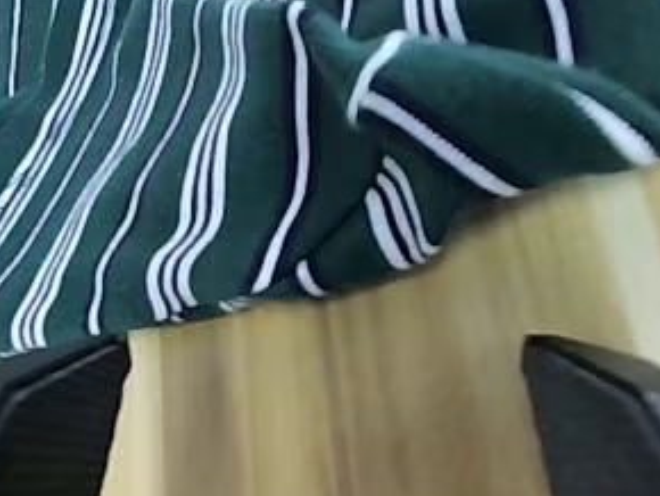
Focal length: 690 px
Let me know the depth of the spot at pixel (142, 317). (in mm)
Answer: 141 mm.
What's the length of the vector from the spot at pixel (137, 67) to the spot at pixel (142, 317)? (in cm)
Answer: 6.0 cm.
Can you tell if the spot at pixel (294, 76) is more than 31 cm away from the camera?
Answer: No.
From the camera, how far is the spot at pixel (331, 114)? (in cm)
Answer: 12.4 cm.
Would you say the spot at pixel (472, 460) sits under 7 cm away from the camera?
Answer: No.
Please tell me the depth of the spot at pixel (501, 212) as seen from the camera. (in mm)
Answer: 112 mm.
